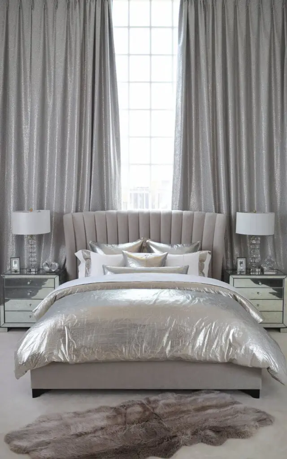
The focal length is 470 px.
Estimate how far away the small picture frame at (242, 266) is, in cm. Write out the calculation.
Opposite edges: (241, 257), (241, 274)
Real span ≈ 17.3 cm
Apparent span = 274 − 257 = 17 px
Distance from the camera = focal length × real span / apparent span = 470 × 17.3 / 17 = 478.3 cm
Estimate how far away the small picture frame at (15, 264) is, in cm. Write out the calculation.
Opposite edges: (15, 257), (15, 273)
Real span ≈ 16.8 cm
Apparent span = 273 − 257 = 16 px
Distance from the camera = focal length × real span / apparent span = 470 × 16.8 / 16 = 493.5 cm
